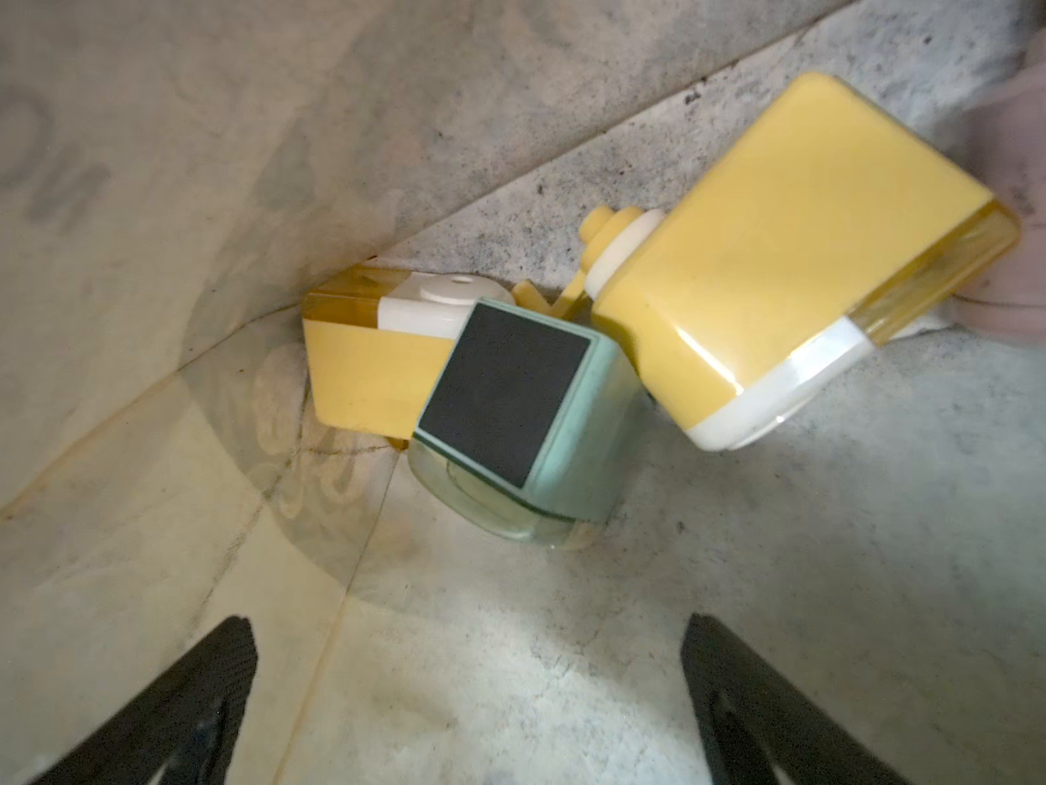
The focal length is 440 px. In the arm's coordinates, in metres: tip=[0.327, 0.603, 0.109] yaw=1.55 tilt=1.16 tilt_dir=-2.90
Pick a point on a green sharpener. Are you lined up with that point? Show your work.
Green sharpener: pixel (519, 420)
Where the gripper would land if lowered straight down: (595, 675)
Gap right in the image: about 0.012 m (as if seen from straight overhead; perspective puts the point's pixel left of the landing spot)
Gap up in the image: about 0.052 m
Image right, in the arm's axes = (cos(yaw), sin(yaw)) = (cos(1.55), sin(1.55)) = (0.021, 1.000)
Image up, in the arm's axes = (-sin(yaw), cos(yaw)) = (-1.000, 0.021)
Move = gap right * image right + gap up * image up = 0.012 * (0.021, 1.000) + 0.052 * (-1.000, 0.021) = (-0.052, 0.013) m
Target = tip + move = (0.327, 0.603) + (-0.052, 0.013) = (0.275, 0.616) m
Distance to move = sqrt((-0.052)^2 + 0.013^2) = 0.054 m
Lined up (within 0.02 m)? 0.054 >= 0.02, so no
